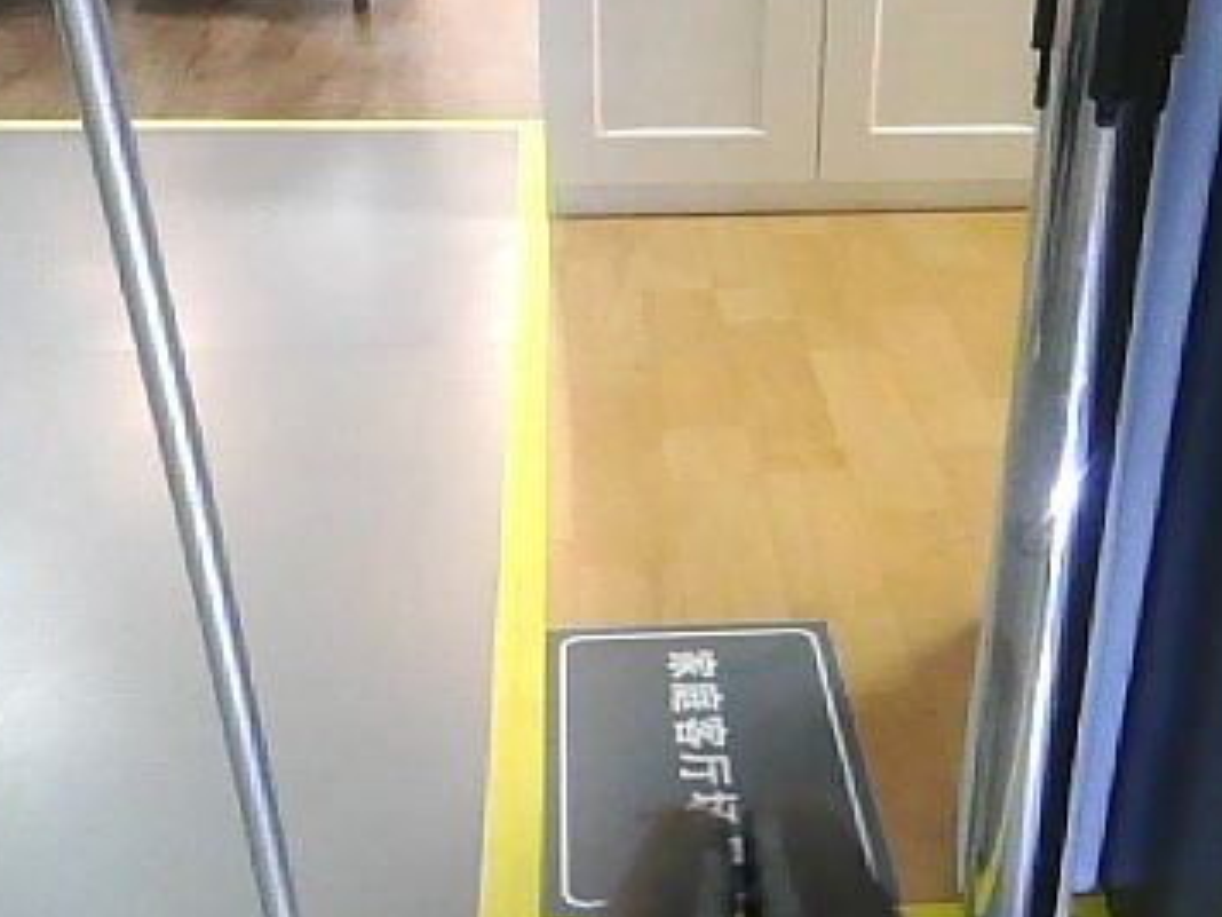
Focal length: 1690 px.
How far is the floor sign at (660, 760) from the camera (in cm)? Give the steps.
Actual size ≈ 30.1 cm
Endpoints: (552, 779), (857, 728)
Size in pixels = √((857 - 552)² + (779 - 728)²) = 309 px
Distance from the camera = focal length × actual size / size in pixels = 1690 × 30.1 / 309 = 164.6 cm
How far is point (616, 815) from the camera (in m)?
1.534
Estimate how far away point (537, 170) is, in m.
3.151
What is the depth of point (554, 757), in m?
1.610
